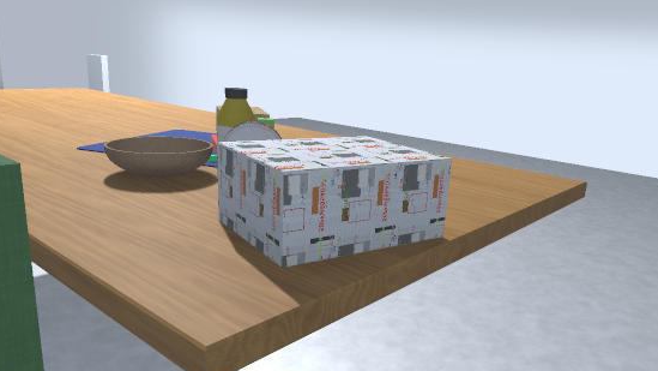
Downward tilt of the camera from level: 14 deg
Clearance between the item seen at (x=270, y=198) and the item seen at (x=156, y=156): 17 cm
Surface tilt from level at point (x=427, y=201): 90 deg
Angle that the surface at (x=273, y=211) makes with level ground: 90 deg
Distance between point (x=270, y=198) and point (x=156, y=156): 30 cm
